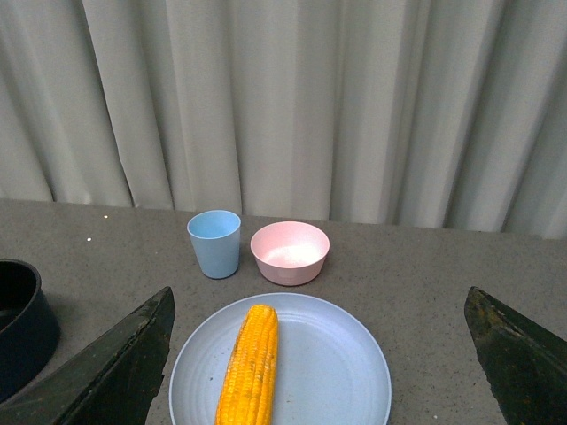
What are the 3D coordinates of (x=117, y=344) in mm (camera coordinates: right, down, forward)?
(-35, 27, 74)

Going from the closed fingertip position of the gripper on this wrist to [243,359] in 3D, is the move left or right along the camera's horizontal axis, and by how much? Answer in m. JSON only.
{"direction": "left", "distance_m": 0.048}

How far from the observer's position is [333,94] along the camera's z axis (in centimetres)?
57.7

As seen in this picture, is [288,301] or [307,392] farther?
[288,301]

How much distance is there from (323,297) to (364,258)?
119 mm

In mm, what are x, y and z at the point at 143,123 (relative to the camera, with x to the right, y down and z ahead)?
(-248, -164, 618)

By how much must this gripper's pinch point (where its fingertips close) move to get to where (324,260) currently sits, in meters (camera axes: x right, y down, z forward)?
(0.052, 0.042, 0.422)

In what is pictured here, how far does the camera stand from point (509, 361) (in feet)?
0.27

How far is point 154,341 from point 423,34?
596mm

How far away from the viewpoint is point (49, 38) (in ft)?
1.81

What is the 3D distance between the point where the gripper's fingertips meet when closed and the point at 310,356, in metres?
0.34

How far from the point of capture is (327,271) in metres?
0.55

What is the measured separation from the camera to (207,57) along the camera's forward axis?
21.48 inches

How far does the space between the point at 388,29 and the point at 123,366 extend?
558mm

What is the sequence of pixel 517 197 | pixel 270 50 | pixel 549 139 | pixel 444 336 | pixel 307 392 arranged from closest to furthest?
pixel 307 392
pixel 444 336
pixel 270 50
pixel 549 139
pixel 517 197

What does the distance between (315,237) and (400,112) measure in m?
0.25

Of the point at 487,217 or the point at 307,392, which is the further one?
the point at 487,217

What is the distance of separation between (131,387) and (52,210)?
0.78m

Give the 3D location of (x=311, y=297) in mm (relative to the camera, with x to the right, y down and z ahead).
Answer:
(35, 104, 454)

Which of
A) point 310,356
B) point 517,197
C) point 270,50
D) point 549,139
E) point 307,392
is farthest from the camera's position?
point 517,197

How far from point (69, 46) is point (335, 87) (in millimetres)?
433

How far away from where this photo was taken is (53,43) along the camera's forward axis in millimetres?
555

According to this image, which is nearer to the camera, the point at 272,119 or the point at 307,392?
the point at 307,392

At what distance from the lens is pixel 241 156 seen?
65.2 cm

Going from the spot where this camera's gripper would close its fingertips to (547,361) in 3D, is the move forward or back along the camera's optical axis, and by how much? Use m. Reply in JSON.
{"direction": "back", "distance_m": 0.029}

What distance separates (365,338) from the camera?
0.41 metres

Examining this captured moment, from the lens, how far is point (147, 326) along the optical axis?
0.08 metres
